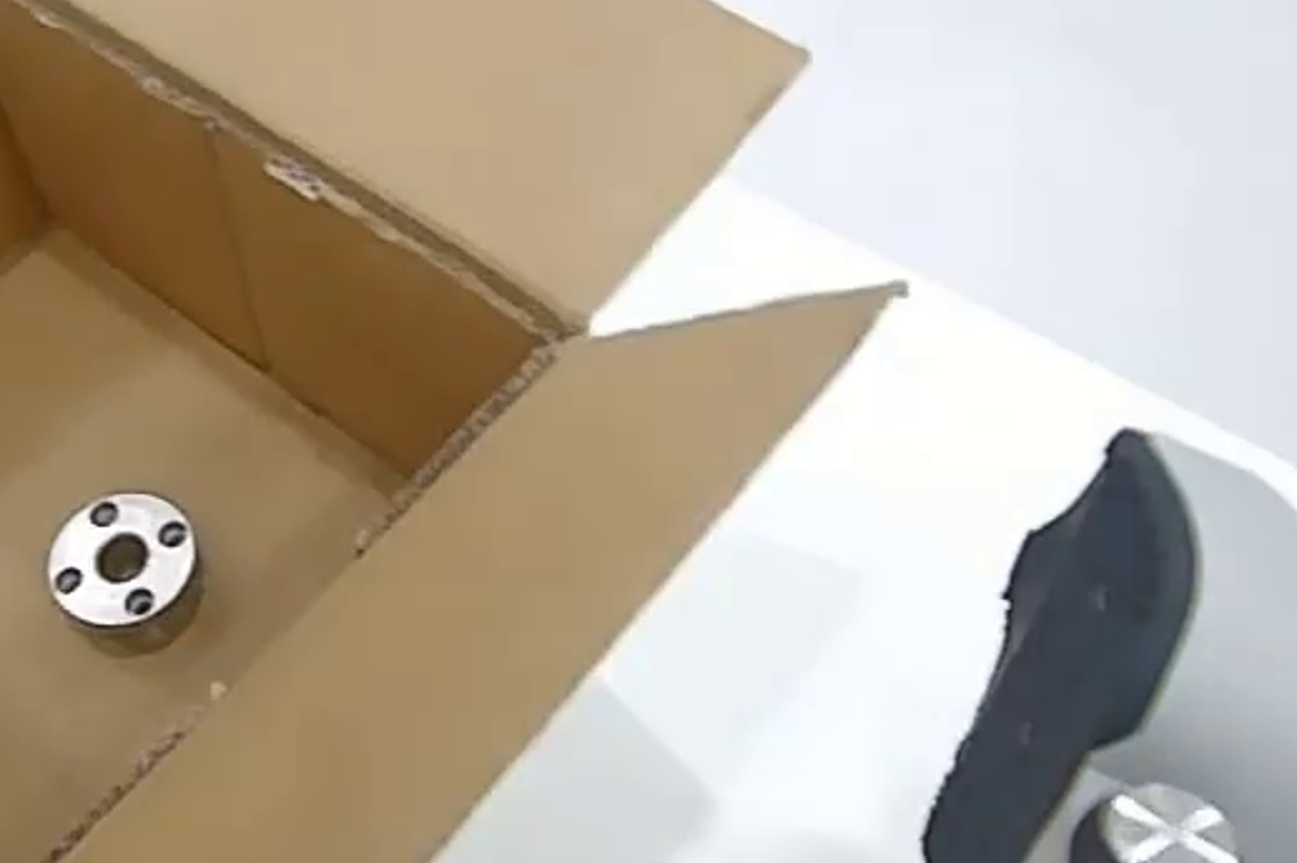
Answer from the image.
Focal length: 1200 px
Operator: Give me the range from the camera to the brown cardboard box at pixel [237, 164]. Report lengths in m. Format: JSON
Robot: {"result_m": 0.409}
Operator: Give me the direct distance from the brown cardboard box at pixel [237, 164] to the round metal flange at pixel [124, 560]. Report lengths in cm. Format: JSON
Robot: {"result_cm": 16.0}
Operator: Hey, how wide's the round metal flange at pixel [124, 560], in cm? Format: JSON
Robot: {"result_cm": 6.0}
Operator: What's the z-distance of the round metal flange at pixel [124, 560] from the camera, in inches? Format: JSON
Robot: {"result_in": 18.3}
